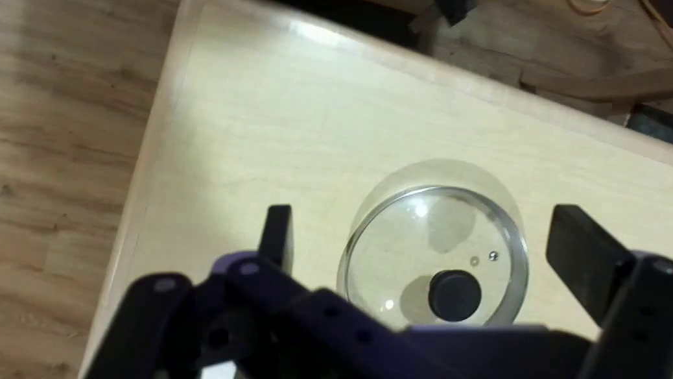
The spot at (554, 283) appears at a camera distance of 571 mm.
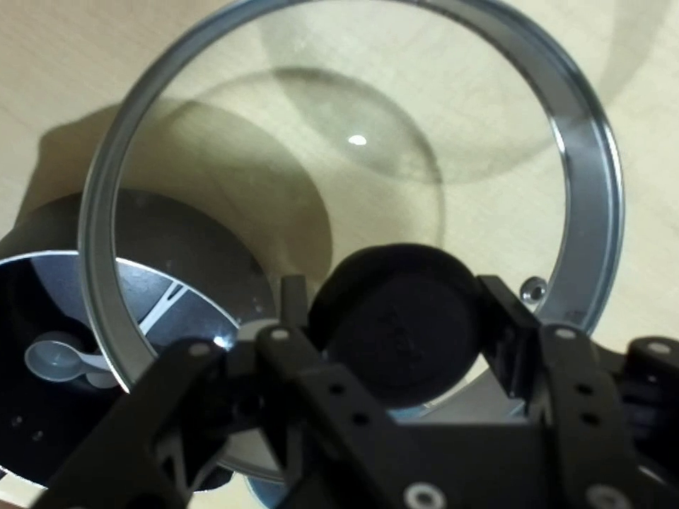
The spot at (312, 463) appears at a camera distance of 94 mm.
